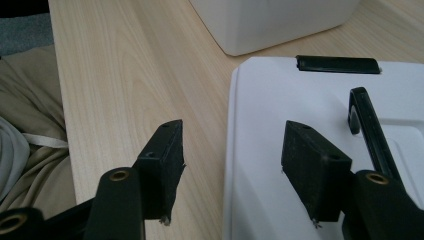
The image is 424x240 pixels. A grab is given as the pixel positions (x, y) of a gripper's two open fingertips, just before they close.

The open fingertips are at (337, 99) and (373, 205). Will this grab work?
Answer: Yes

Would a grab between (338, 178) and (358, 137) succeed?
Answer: No

